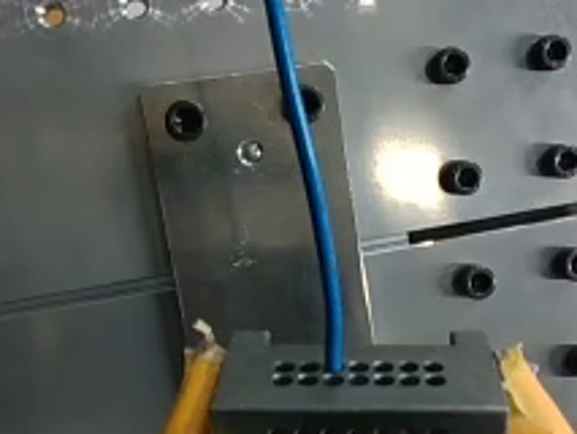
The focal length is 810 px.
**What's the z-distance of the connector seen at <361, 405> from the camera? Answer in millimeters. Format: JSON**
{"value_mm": 111}

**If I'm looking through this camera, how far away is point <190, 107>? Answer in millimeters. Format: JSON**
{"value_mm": 205}

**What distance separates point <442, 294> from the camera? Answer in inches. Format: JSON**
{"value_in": 8.9}

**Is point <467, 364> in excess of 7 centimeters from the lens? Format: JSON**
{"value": true}

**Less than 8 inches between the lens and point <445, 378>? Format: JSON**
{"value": true}

